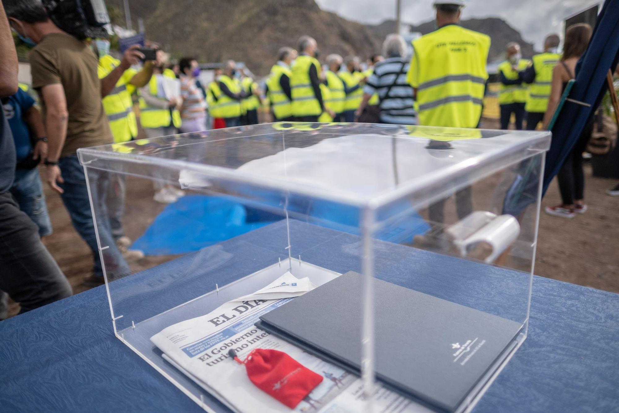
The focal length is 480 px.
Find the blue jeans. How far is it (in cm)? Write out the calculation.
Location: (85, 213)
Opposite edges: (69, 156), (115, 276)
Size in pixels = sqrt((115 - 69)**2 + (276 - 156)**2) = 129 px
Real size ~ 77.0 cm
Depth = focal length * real size / size in pixels = 480 * 77.0 / 129 = 286.5 cm
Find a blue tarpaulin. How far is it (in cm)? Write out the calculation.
Location: (240, 220)
Opposite edges: (133, 242), (421, 217)
Size in pixels = sqrt((421 - 133)**2 + (242 - 217)**2) = 289 px
Real size ~ 202.2 cm
Depth = focal length * real size / size in pixels = 480 * 202.2 / 289 = 335.8 cm
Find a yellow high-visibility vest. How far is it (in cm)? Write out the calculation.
Location: (450, 76)
Opposite edges: (446, 126), (452, 24)
Size in pixels = sqrt((452 - 446)**2 + (126 - 24)**2) = 102 px
Real size ~ 71.0 cm
Depth = focal length * real size / size in pixels = 480 * 71.0 / 102 = 334.1 cm
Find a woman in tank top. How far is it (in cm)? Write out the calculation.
Location: (575, 155)
Opposite edges: (569, 217), (573, 25)
Size in pixels = sqrt((573 - 569)**2 + (217 - 25)**2) = 192 px
Real size ~ 156.7 cm
Depth = focal length * real size / size in pixels = 480 * 156.7 / 192 = 391.8 cm
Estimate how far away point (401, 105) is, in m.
4.157
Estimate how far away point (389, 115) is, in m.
4.222
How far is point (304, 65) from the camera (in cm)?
554.7
